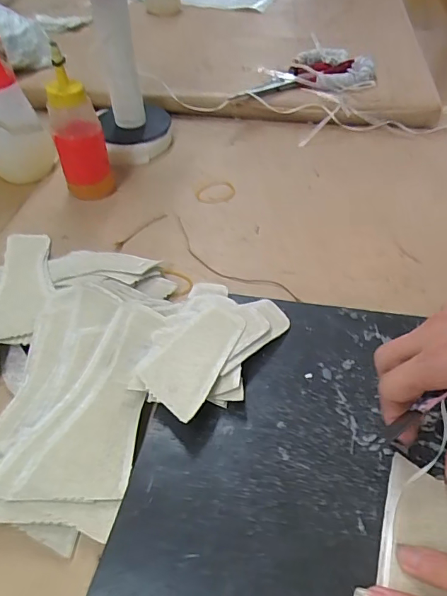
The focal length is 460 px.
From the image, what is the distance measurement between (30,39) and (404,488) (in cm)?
73.4

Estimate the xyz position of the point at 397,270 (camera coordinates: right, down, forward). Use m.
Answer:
(0.161, -0.025, 0.419)

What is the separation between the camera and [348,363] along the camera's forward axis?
1.048 ft

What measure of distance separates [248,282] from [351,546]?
233 mm

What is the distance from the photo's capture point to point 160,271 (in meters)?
0.419

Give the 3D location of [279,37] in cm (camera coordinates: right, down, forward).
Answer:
(9.4, -43.5, 78.6)

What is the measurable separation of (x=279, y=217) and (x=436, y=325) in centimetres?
25.9

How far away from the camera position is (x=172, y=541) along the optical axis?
0.811 feet

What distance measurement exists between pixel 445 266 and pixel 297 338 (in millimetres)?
178

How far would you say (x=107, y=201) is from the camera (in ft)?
1.682

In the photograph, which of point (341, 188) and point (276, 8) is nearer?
point (341, 188)

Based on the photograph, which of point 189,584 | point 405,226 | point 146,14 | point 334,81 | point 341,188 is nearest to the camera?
point 189,584

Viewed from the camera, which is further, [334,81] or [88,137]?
[334,81]

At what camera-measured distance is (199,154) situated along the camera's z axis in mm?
582

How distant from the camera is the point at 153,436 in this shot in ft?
0.953

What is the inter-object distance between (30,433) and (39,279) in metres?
0.152

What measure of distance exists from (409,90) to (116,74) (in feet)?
1.196

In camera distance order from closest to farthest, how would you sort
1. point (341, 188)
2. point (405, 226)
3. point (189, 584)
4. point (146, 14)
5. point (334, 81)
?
point (189, 584), point (405, 226), point (341, 188), point (334, 81), point (146, 14)

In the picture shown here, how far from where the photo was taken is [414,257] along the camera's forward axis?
0.426 m

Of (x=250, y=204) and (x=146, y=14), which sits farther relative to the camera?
(x=146, y=14)

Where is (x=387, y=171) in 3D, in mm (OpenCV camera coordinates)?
(188, -145, 527)

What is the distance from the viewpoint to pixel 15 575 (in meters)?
0.258

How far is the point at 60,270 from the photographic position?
41.3 centimetres
